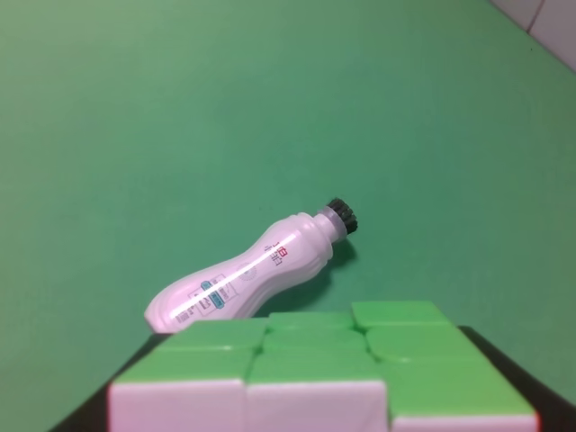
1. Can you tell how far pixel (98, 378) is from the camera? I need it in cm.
Its depth is about 31.5 cm.
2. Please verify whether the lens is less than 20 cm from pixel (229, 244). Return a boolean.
False
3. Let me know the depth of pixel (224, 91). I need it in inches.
It's about 17.5 in away.
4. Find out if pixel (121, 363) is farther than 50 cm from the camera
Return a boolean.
False
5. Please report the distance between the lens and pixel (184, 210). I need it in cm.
Pixel (184, 210) sits about 38.1 cm away.
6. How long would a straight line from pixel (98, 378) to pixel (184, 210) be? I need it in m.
Estimated: 0.122 m.
